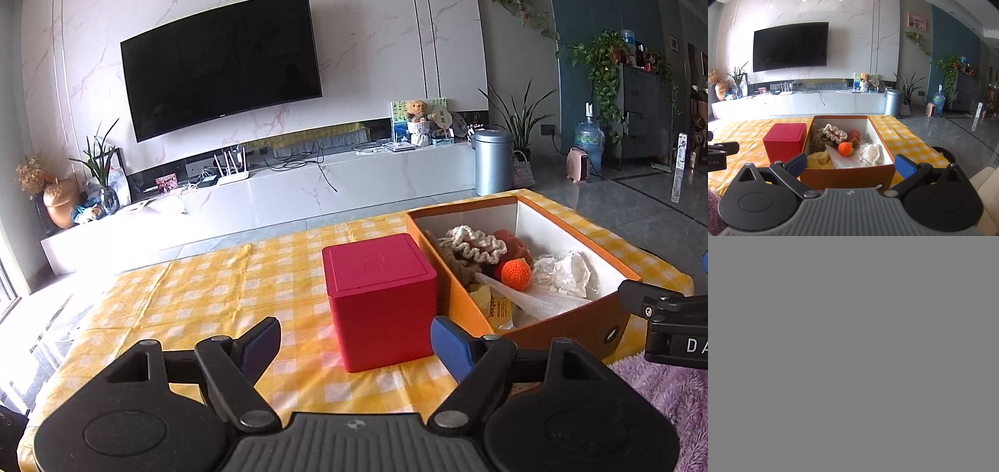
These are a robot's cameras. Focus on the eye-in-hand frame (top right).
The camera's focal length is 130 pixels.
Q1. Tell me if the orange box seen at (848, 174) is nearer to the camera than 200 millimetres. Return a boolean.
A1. False

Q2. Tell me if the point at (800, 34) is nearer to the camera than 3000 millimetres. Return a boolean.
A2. True

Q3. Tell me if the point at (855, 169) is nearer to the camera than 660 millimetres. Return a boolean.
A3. True

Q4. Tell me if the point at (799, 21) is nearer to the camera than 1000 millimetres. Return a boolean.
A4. False

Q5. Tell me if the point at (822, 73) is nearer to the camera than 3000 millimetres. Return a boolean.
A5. True

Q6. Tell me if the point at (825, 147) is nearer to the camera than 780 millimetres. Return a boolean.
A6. True

